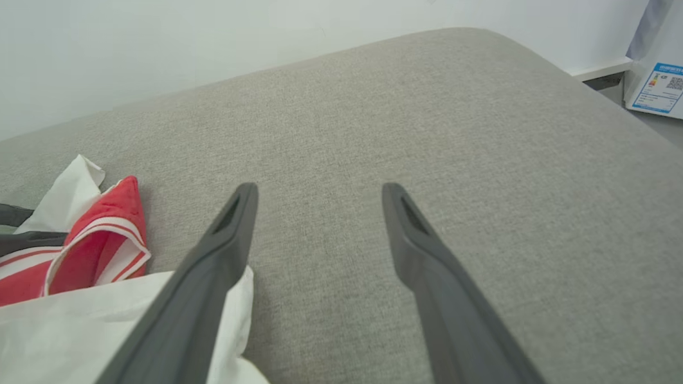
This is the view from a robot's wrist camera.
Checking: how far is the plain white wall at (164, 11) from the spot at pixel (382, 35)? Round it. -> I get 15 inches.
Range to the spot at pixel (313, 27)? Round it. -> That's 22 inches.
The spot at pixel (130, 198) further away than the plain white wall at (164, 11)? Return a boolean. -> False
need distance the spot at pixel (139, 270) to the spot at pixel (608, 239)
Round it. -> Somewhere around 11 inches.
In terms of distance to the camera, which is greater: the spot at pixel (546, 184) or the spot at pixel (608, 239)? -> The more distant is the spot at pixel (546, 184).
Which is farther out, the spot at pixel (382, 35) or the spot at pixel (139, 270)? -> The spot at pixel (382, 35) is farther.
